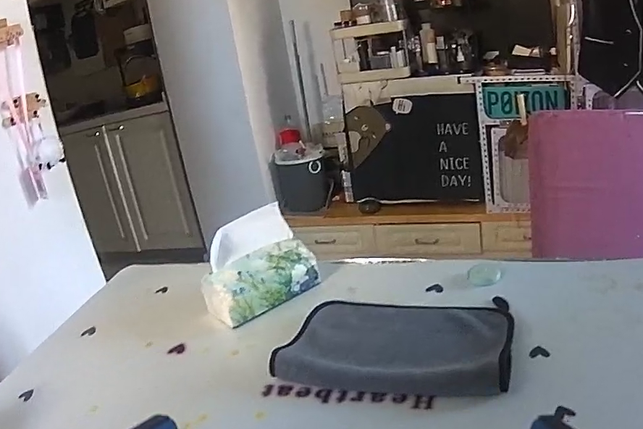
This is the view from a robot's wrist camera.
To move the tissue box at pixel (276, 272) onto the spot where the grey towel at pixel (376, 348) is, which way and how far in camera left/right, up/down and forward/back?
right by 15.2 centimetres, down by 10.3 centimetres, back by 13.0 centimetres
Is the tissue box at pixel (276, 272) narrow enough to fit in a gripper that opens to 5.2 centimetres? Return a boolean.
false
